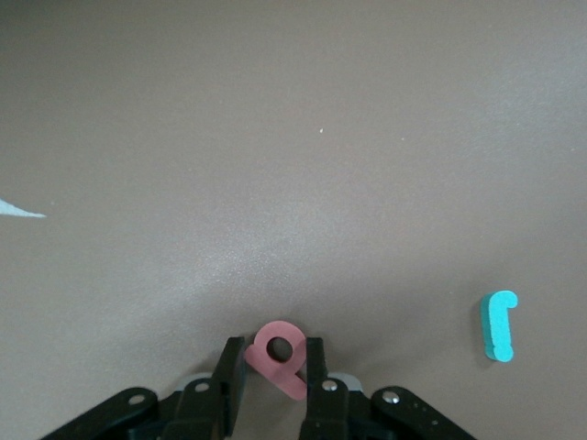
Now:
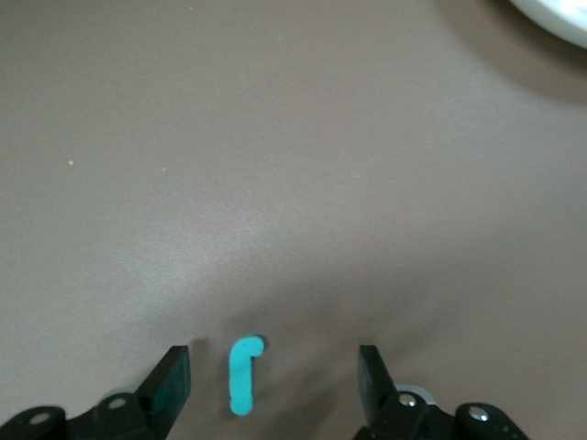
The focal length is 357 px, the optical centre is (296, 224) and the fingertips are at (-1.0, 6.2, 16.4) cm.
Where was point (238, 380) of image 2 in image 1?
[499, 330]
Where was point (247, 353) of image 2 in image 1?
[503, 305]
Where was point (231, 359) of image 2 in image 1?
[490, 311]
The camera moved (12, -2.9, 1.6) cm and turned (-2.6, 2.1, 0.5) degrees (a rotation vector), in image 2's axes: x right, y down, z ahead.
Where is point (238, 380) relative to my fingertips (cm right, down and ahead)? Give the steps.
In image 1: (499, 330)
Lens distortion: small
With the camera's turn undone = (499, 330) rotated by (2.6, -2.1, -0.5) degrees = (481, 309)
Shift in x = 481 - 238 = 243 px
Pixels from centre = 481 - 296 = 185 px
Depth = (focal length * move right - pixels from centre * move ahead) / shift = (357 * 12 - 185 * 1.6) / 243 = (4284 - 296) / 243 = 3988 / 243 = 16.4 cm
Right of the camera = (x - centre x) * depth / focal length = (238 - 296) * 16.4 / 357 = -2.7 cm
Down from the camera = (y - centre y) * depth / focal length = (380 - 224) * 16.4 / 357 = 7.2 cm
From the fingertips = (right, down, depth) - fingertips = (-2.7, 7.2, 16.4) - (-1.0, 6.2, 16.4) = (-1.7, 1.0, 0.0) cm
Between the fingers? maybe
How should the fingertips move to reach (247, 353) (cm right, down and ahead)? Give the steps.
In image 1: (503, 305)
Lens distortion: small
With the camera's turn undone = (503, 305) rotated by (2.6, -2.1, -0.5) degrees = (485, 285)
Shift in x = 485 - 247 = 238 px
Pixels from centre = 485 - 296 = 189 px
Depth = (focal length * move right - pixels from centre * move ahead) / shift = (357 * 12 - 189 * 1.6) / 238 = (4284 - 302.4) / 238 = 3981.6 / 238 = 16.7 cm
Right of the camera = (x - centre x) * depth / focal length = (247 - 296) * 16.7 / 357 = -2.3 cm
Down from the camera = (y - centre y) * depth / focal length = (353 - 224) * 16.7 / 357 = 6.0 cm
From the fingertips = (right, down, depth) - fingertips = (-2.3, 6.0, 16.7) - (-1.0, 6.2, 16.4) = (-1.3, -0.2, 0.3) cm
Between the fingers? yes
